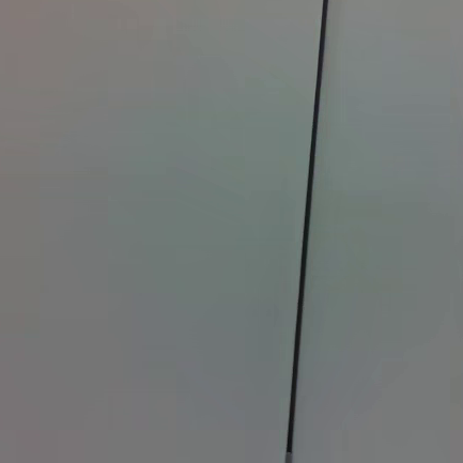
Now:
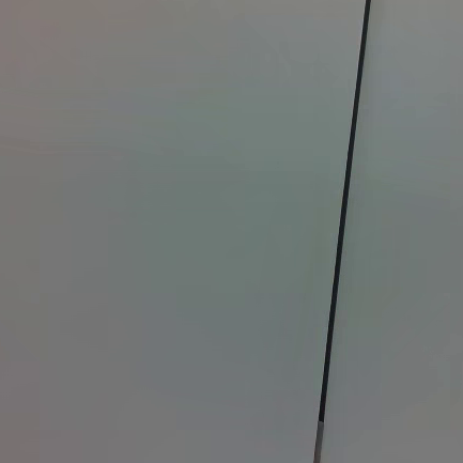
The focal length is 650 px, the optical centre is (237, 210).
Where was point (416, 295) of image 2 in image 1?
[392, 308]
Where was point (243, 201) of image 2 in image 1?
[200, 209]
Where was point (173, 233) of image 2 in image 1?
[123, 247]
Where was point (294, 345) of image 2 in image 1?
[261, 368]
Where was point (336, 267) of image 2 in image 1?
[304, 280]
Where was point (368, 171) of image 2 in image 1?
[336, 173]
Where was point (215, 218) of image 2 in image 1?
[169, 229]
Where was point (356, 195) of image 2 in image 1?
[324, 199]
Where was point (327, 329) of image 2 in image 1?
[297, 349]
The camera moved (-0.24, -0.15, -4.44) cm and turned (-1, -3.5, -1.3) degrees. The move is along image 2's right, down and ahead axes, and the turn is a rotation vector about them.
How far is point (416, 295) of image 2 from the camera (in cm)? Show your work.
In image 1: (392, 308)
Lens distortion: small
With the camera's turn undone = (392, 308) rotated by (1, 3.5, 1.3) degrees = (432, 302)
Shift in x = 432 − 416 = 16 px
Pixels from centre = 432 − 237 = 195 px
Depth = (focal length × move right − pixels from centre × move ahead) ÷ shift = (650 × (-0.24) − 195 × (-4.44)) ÷ 16 = (-156 − (-865.8)) ÷ 16 = 709.8 ÷ 16 = 44.4 cm
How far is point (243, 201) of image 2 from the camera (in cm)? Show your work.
In image 1: (200, 209)
Lens distortion: small
With the camera's turn undone = (200, 209) rotated by (1, 3.5, 1.3) degrees = (240, 197)
Shift in y = 197 − 201 = -4 px, too small to triangulate
Depth ≈ 44.4 cm
